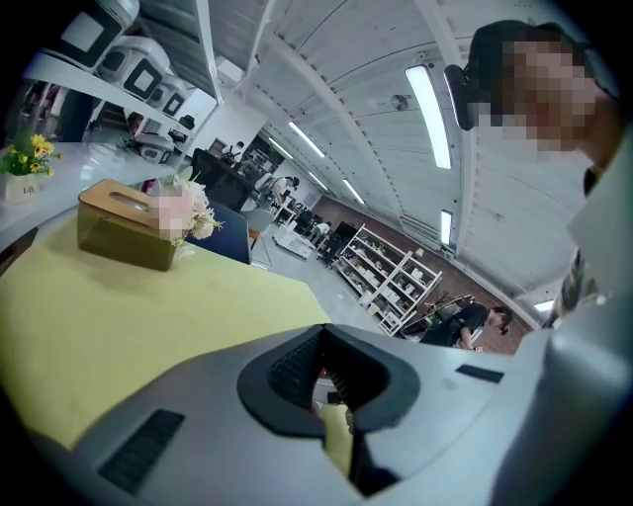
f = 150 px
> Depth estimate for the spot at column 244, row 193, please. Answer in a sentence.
It's roughly 0.88 m from the lens.
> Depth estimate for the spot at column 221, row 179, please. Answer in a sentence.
It's roughly 0.79 m from the lens.
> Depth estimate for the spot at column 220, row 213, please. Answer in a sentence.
It's roughly 0.61 m from the lens.
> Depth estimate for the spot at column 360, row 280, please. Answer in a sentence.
It's roughly 4.33 m from the lens.
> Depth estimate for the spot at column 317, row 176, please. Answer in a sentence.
It's roughly 4.48 m from the lens.
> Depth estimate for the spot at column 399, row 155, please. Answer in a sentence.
It's roughly 2.27 m from the lens.
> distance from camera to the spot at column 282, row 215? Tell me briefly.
Maybe 4.34 m.
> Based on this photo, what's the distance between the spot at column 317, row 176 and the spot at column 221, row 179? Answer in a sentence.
I'd say 4.22 m.
